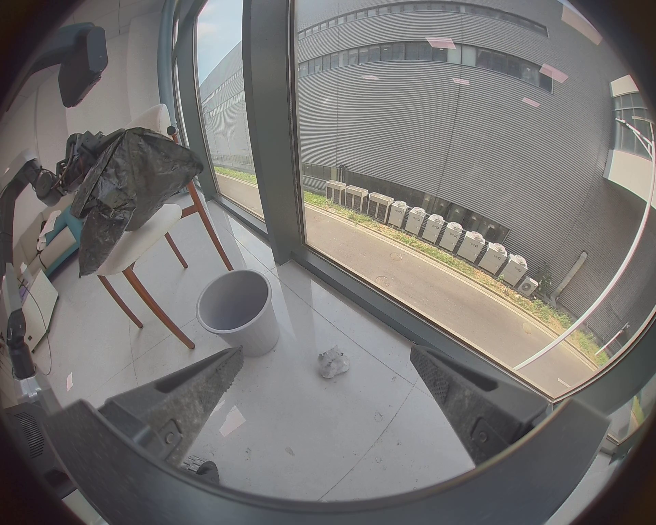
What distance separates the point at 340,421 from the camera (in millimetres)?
408

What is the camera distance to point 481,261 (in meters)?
0.403

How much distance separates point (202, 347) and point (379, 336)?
68.0 cm

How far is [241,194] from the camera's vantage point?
127.4cm

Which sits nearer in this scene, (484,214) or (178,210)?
(484,214)

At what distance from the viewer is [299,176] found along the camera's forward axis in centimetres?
71.0

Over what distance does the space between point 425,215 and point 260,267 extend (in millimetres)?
783

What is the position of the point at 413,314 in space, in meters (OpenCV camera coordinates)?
(0.329, 0.195, 0.619)

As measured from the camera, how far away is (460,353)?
0.487 meters

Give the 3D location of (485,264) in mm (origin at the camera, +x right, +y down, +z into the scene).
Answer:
(448, 5, 398)

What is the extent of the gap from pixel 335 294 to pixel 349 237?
0.253 m

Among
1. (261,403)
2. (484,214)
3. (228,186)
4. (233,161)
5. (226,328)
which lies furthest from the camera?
(228,186)

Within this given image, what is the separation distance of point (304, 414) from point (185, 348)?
523 millimetres

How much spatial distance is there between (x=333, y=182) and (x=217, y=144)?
1349 millimetres

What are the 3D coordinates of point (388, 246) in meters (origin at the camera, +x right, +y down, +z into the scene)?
(0.215, -0.058, 0.602)

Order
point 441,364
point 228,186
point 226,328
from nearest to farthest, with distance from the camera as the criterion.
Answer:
point 441,364, point 226,328, point 228,186

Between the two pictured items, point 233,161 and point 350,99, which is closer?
point 350,99

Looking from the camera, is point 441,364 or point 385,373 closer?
point 441,364

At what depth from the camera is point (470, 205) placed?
0.366 metres

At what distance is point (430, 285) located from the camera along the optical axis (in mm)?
549

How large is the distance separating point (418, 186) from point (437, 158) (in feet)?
0.311

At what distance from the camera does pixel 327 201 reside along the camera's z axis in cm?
69.3

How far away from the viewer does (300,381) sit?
49.9cm
